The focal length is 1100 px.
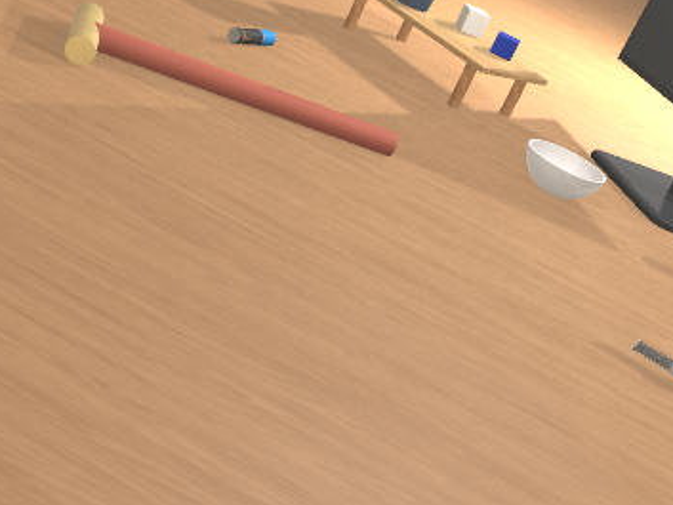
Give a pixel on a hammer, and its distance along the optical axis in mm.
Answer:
(216,80), 1044 mm

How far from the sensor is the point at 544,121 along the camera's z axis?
60.83 inches

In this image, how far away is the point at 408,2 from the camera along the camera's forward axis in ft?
4.87

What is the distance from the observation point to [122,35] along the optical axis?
102.0 centimetres

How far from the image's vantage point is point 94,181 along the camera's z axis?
787 millimetres

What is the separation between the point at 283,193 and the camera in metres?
0.91

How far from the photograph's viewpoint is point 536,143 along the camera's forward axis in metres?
1.27
